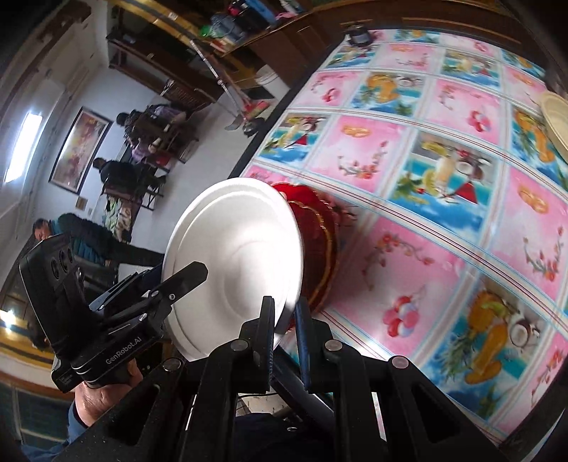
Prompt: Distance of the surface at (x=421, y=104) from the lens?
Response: The depth is 24.3 cm.

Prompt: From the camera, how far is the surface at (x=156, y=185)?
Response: Estimated at 319.7 cm.

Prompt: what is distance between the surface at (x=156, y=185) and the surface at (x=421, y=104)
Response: It comes to 386.2 cm.

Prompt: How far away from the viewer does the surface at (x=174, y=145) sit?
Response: 293.2 cm or so.

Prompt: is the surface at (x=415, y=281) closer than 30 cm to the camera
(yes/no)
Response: Yes

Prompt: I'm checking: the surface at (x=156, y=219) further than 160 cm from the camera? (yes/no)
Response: Yes

